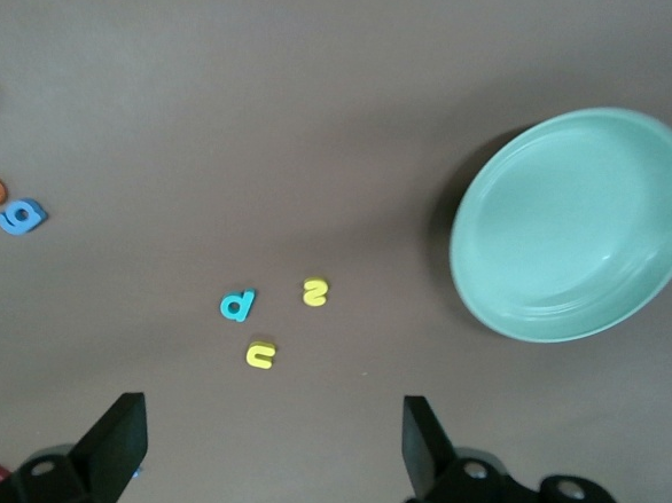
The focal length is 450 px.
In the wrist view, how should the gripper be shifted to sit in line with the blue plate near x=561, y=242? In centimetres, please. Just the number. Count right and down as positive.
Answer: 23.1, -3.7
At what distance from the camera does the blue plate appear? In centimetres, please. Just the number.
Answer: 37.9
